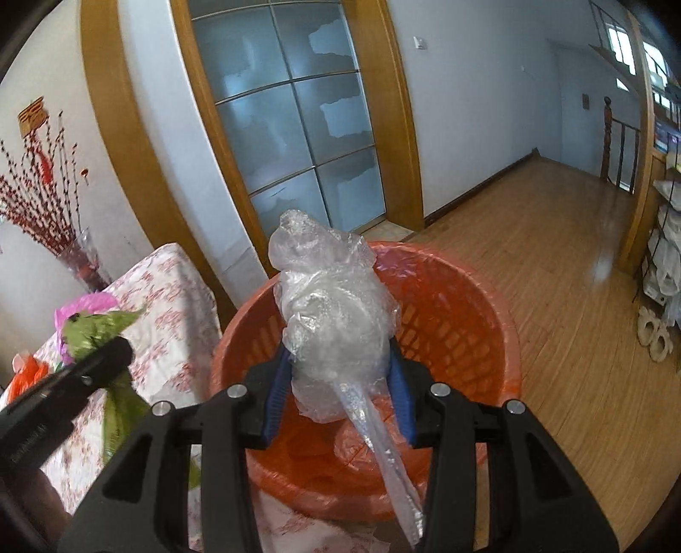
(1) How far away from the viewer does the surface at column 467, row 85 sit in centimeters? A rough figure will do. Format: JSON
Solution: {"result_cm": 134}
(2) Quick one: depth of the surface at column 255, row 457 in centimeters? A rough figure will do. Format: JSON
Solution: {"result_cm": 15}
(3) Determine whether the surface at column 418, row 72 is located at a distance greater than 200 centimetres from the camera. Format: JSON
Solution: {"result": false}
